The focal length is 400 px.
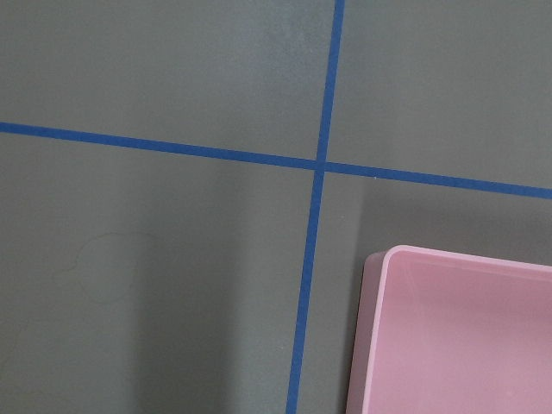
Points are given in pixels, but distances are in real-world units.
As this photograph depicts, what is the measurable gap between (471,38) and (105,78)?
0.382 meters

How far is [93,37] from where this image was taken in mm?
415

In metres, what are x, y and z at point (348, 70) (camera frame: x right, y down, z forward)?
(0.074, -0.140, 0.412)

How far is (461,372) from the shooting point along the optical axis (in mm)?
388

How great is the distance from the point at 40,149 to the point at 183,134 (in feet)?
0.479

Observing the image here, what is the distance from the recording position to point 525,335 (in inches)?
15.38

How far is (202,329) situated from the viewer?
39.4 centimetres

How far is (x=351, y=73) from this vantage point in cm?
41.2

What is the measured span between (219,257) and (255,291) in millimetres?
49

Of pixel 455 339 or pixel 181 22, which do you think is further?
pixel 181 22

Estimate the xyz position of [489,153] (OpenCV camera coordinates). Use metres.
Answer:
(0.216, -0.054, 0.406)

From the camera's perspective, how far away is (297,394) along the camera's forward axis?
389mm

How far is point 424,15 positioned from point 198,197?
0.987 feet

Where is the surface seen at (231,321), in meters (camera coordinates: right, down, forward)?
(-0.045, 0.114, 0.394)

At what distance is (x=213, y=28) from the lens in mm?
415

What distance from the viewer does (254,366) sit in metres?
0.391

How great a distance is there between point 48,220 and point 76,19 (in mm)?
211

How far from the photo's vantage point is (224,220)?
1.317ft

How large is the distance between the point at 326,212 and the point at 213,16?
0.772ft

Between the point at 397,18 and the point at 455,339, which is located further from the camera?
the point at 397,18
